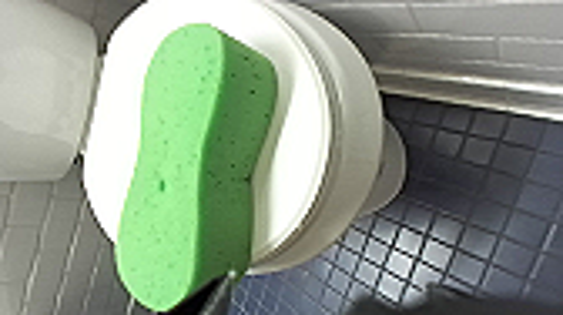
Which is further into the scene, the sponge at <196, 159> or the spot at pixel <41, 192>? The spot at pixel <41, 192>.
Find the distance between the closed lid at <306, 169> and the sponge at <196, 159>. (in m) 0.085 metres.
Which sits in front relative to the camera, the spot at pixel <129, 35> or the closed lid at <306, 169>? The closed lid at <306, 169>.
Please report the distance between the lens and the spot at pixel <115, 18>. (in m) 0.688 metres.
Q: distance between the spot at pixel <129, 35> and the spot at pixel <239, 75>? (in m) 0.278 metres.
Compute the depth of the spot at pixel <239, 75> in camera coordinates. (in m) 0.222 metres.
Say which is nearer to the lens: the spot at pixel <41, 206> or the spot at pixel <18, 162>. The spot at pixel <18, 162>.
